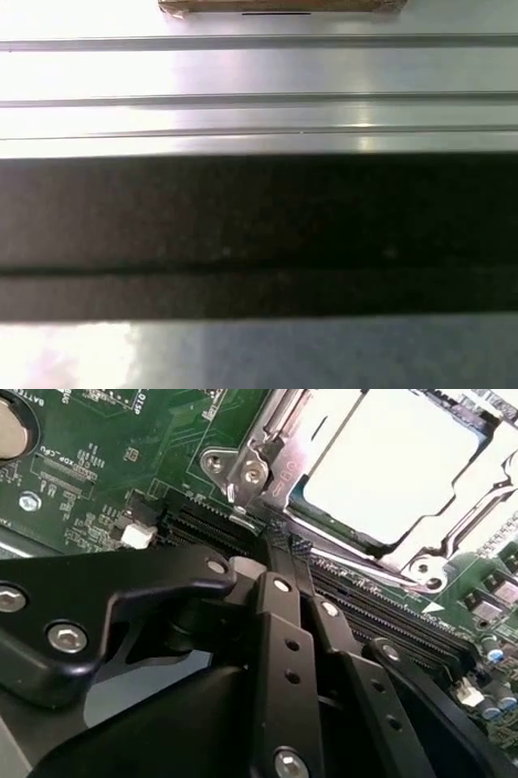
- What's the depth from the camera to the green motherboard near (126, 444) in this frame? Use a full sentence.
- The green motherboard near (126, 444) lies at roughly 143 mm from the camera.
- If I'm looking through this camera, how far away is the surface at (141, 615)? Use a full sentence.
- Relative to the camera, the surface at (141, 615) sits at a depth of 97 mm.
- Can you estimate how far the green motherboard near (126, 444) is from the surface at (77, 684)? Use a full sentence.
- A straight line from the surface at (77, 684) to the green motherboard near (126, 444) would be 98 mm long.
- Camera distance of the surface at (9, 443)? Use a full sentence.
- The range from the camera to the surface at (9, 443) is 138 mm.
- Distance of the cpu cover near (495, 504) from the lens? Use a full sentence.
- The camera is separated from the cpu cover near (495, 504) by 145 mm.
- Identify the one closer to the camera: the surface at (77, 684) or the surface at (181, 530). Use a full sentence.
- Looking at the surface at (77, 684) and the surface at (181, 530), what sits nearer the lens is the surface at (77, 684).
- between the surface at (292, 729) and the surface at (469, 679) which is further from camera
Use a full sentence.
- For the surface at (292, 729) versus the surface at (469, 679), the deeper object is the surface at (469, 679).
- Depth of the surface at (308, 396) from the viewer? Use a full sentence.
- Measured from the camera, the surface at (308, 396) is 126 mm away.
